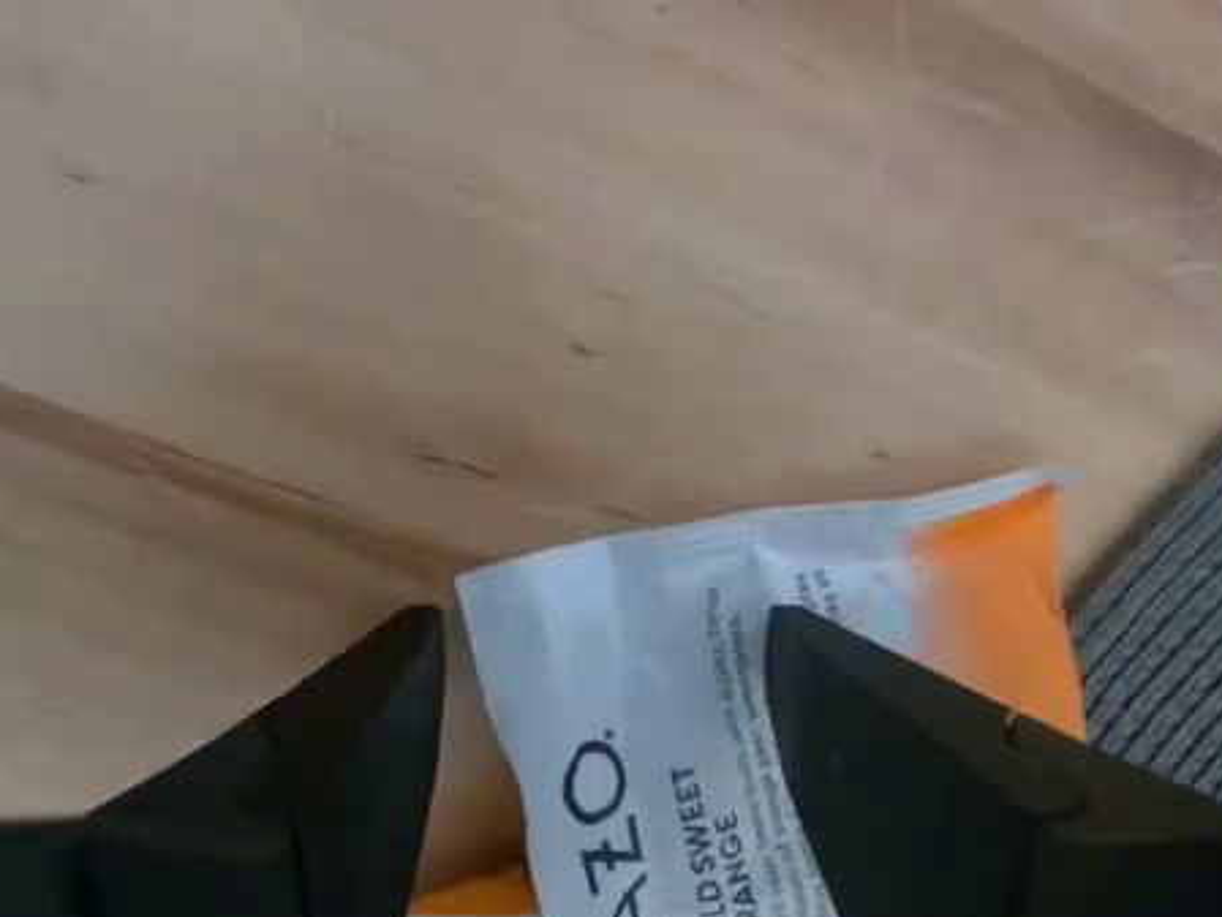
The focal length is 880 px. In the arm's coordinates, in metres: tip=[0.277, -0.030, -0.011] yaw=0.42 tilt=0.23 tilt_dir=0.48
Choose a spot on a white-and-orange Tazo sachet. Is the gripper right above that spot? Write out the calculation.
White-and-orange Tazo sachet: pixel (738, 708)
Spot straight below the gripper: (608, 651)
Gap right in the picture ≈ 0.014 m
Gap up in the picture ≈ -0.004 m
Picture right, in the arm's axes = (cos(yaw), sin(yaw)) = (cos(0.42), sin(0.42)) = (0.913, 0.408)
Picture up, in the arm's axes = (-sin(yaw), cos(yaw)) = (-0.408, 0.913)
Move = gap right · picture right + gap up · picture up = 0.014 · (0.913, 0.408) + (-0.004) · (-0.408, 0.913) = (0.014, 0.002) m
New position = tip + move = (0.277, -0.030) + (0.014, 0.002) = (0.291, -0.028) m
Distance to move = √(0.014² + 0.002²) = 0.014 m
Lined up (within 0.02 m)? 0.014 < 0.02, so yes
